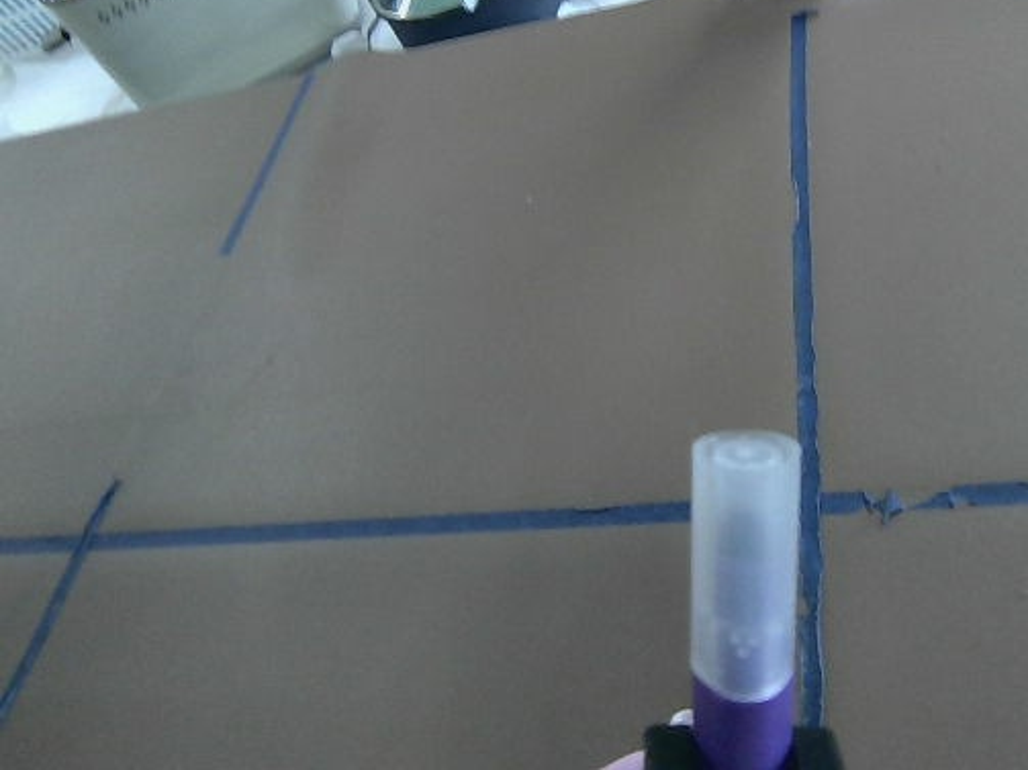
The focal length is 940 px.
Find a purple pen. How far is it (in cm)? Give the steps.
Location: (746, 472)
Endpoints: (691, 599), (795, 601)
Size in pixels = √((795 − 691)² + (601 − 599)²) = 104 px
Real size ≈ 1.5 cm
Distance from the camera = focal length × real size ÷ size in pixels = 940 × 1.5 ÷ 104 = 13.6 cm
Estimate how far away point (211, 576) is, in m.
0.478
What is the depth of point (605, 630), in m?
0.396
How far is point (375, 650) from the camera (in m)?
0.423
